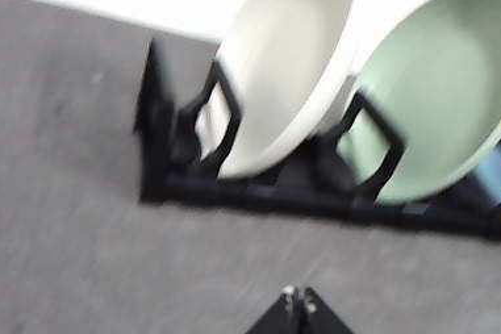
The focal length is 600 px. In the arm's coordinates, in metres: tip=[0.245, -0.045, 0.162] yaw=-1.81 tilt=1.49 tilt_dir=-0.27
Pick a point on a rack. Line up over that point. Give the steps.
Rack: pixel (310, 183)
Spot straight below the gripper: below the picture
Gap right in the picture ≈ 0.051 m
Gap up in the picture ≈ 0.352 m
Picture right, in the arm's axes = (cos(yaw), sin(yaw)) = (cos(-1.81), sin(-1.81)) = (-0.237, -0.972)
Picture up, in the arm's axes = (-sin(yaw), cos(yaw)) = (0.972, -0.237)
Move = gap right × picture right + gap up × picture up = 0.051 × (-0.237, -0.972) + 0.352 × (0.972, -0.237) = (0.330, -0.133) m
Target = tip + move = (0.245, -0.045) + (0.330, -0.133) = (0.575, -0.178) m
Distance to move = √(0.330² + (-0.133)²) = 0.356 m
Lined up before moving (within 0.02 m)? 0.356 ≥ 0.02, so no
